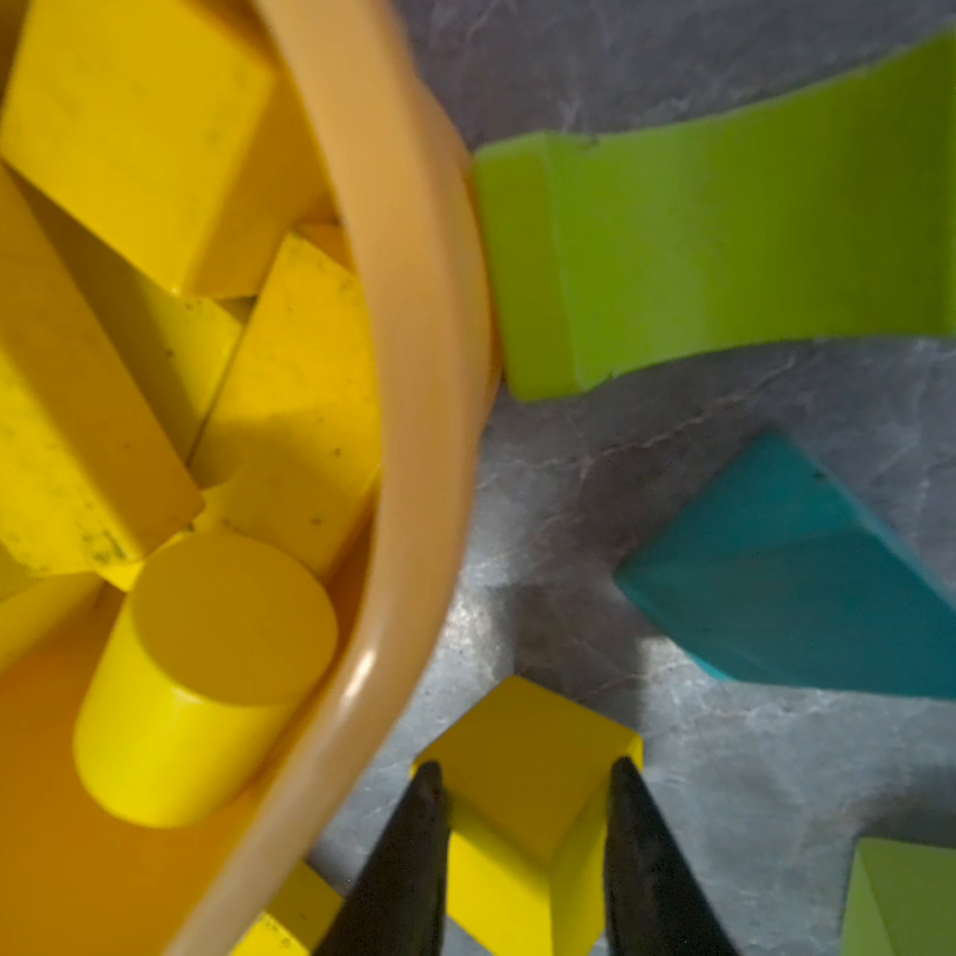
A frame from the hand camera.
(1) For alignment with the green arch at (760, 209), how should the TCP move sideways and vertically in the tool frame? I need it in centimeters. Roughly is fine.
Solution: Approximately 3 centimetres right and 8 centimetres up.
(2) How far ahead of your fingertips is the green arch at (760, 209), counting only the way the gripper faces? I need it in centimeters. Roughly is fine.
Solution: About 2 centimetres.
